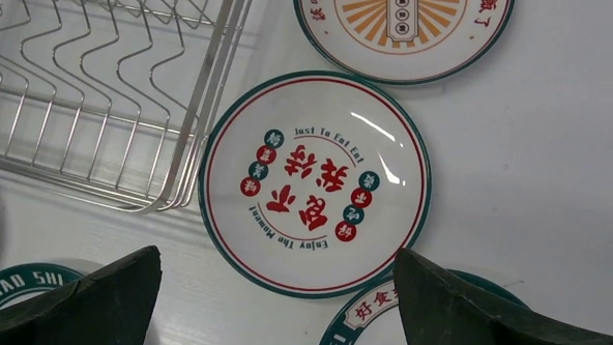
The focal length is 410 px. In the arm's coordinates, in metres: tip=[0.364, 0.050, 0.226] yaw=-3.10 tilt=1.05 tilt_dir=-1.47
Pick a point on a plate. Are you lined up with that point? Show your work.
Plate: at (315, 177)
Where the gripper would land if lowered straight down: (313, 269)
Gap right in the picture ≈ 0.003 m
Gap up in the picture ≈ 0.082 m
Picture right, in the arm's axes = (cos(yaw), sin(yaw)) = (cos(-3.10), sin(-3.10)) = (-0.999, -0.042)
Picture up, in the arm's axes = (-sin(yaw), cos(yaw)) = (0.042, -0.999)
Move = gap right · picture right + gap up · picture up = 0.003 · (-0.999, -0.042) + 0.082 · (0.042, -0.999) = (0.000, -0.082) m
New position = tip + move = (0.364, 0.050) + (0.000, -0.082) = (0.364, -0.032) m
Distance to move = √(0.000² + (-0.082)²) = 0.082 m
Lined up (within 0.02 m)? 0.082 ≥ 0.02, so no
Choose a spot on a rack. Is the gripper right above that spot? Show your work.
Rack: at (91, 65)
Where the gripper would land if lowered straight down: (313, 269)
Gap right in the picture ≈ -0.225 m
Gap up in the picture ≈ 0.206 m
Picture right, in the arm's axes = (cos(yaw), sin(yaw)) = (cos(-3.10), sin(-3.10)) = (-0.999, -0.042)
Picture up, in the arm's axes = (-sin(yaw), cos(yaw)) = (0.042, -0.999)
Move = gap right · picture right + gap up · picture up = -0.225 · (-0.999, -0.042) + 0.206 · (0.042, -0.999) = (0.233, -0.196) m
New position = tip + move = (0.364, 0.050) + (0.233, -0.196) = (0.597, -0.146) m
Distance to move = √(0.233² + (-0.196)²) = 0.304 m
Lined up (within 0.02 m)? 0.304 ≥ 0.02, so no
